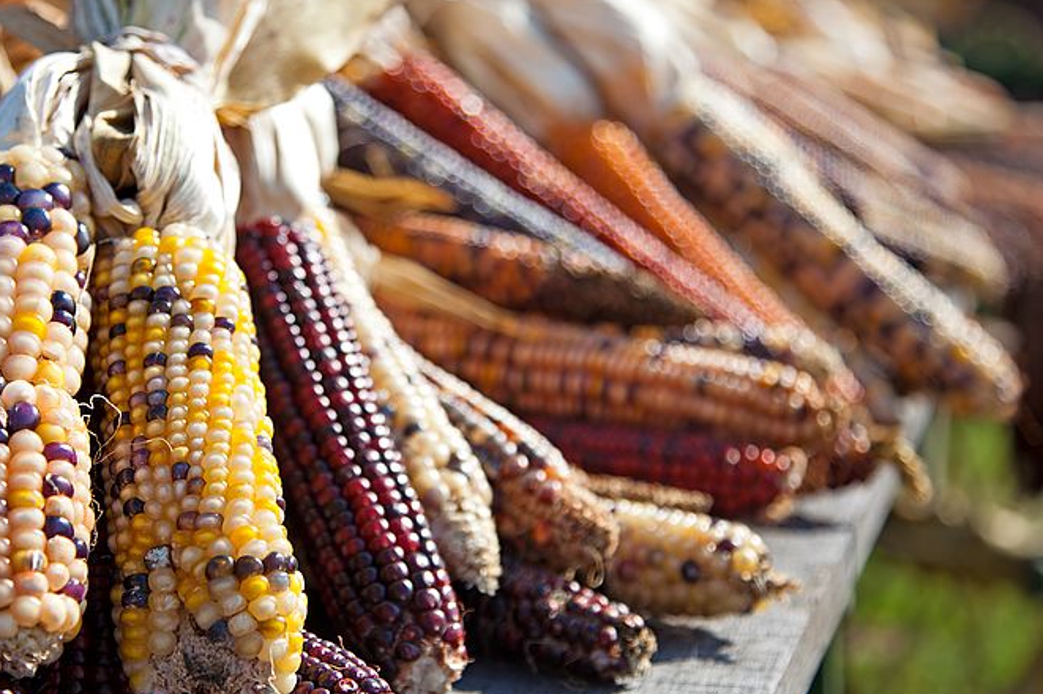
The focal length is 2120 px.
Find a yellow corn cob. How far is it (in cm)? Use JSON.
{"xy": [10, 410], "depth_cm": 54.7}
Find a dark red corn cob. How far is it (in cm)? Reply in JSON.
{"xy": [347, 472], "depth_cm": 60.9}
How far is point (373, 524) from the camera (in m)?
0.601
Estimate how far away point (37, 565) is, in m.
0.528
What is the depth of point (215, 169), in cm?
63.9
